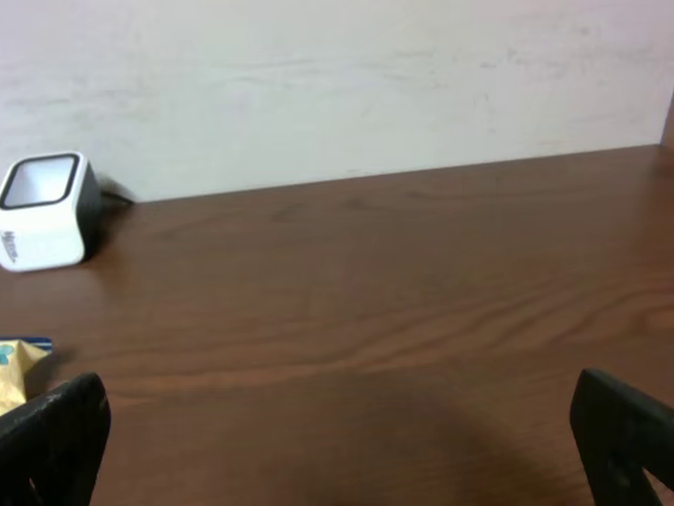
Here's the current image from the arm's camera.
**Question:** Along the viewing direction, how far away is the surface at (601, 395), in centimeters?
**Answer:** Looking through the camera, the surface at (601, 395) is about 8.6 centimeters away.

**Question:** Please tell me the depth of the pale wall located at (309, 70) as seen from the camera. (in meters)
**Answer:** Relative to the camera, the pale wall located at (309, 70) sits at a depth of 0.527 meters.

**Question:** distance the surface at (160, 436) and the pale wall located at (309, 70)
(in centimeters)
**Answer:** distance from the surface at (160, 436) to the pale wall located at (309, 70) is roughly 41.4 centimeters

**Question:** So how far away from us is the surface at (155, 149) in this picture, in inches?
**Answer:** From the viewpoint of this photo, the surface at (155, 149) is 21.9 inches away.

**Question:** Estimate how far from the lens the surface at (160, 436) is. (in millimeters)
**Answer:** Along the camera's viewing axis, the surface at (160, 436) is 284 millimeters out.

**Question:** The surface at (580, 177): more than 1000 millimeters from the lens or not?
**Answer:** no

